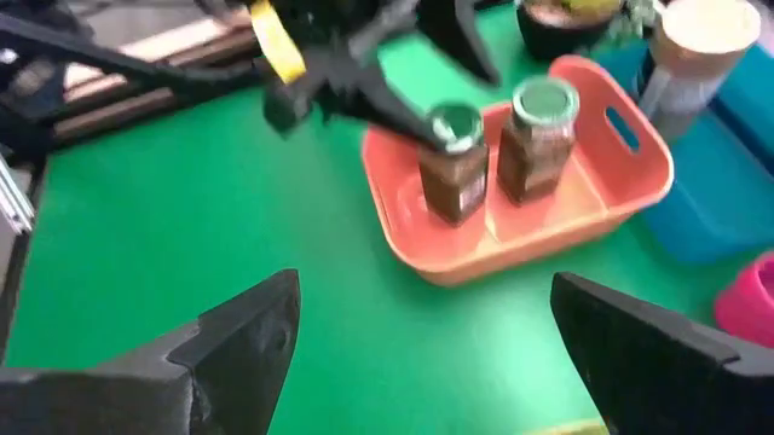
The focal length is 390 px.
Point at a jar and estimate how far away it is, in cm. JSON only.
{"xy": [538, 133], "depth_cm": 26.9}
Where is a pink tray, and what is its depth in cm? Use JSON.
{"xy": [617, 179], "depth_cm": 32.1}
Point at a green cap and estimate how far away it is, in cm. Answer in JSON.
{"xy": [455, 116], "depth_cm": 27.4}
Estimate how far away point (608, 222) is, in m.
0.27
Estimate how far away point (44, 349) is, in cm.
37.1
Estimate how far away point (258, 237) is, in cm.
39.1
